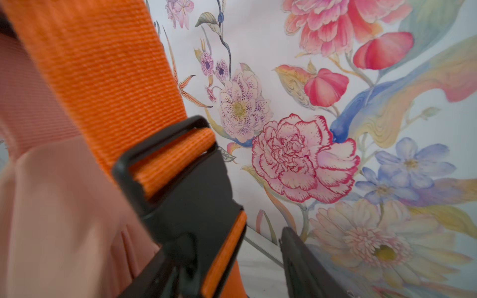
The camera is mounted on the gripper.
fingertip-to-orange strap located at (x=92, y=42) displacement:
Left: 4.5 centimetres; up: 9.1 centimetres; back: 0.3 centimetres
